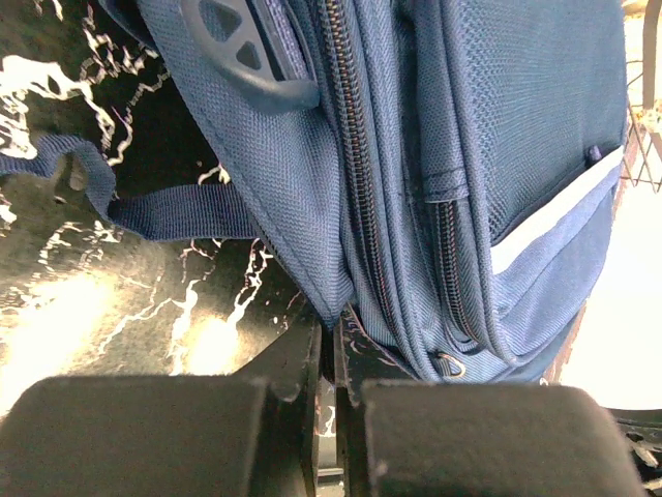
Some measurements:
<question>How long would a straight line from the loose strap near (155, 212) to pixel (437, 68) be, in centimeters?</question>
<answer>I get 14.8 cm.</answer>
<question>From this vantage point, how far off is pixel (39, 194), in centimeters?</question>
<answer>17.2 cm, roughly.</answer>
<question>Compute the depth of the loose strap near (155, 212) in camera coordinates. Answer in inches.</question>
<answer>Estimated at 7.7 in.</answer>
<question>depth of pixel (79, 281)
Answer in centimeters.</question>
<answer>About 18.9 cm from the camera.</answer>
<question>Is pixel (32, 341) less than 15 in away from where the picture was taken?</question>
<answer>yes</answer>
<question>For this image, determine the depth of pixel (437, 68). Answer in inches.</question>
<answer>That's 4.2 in.</answer>
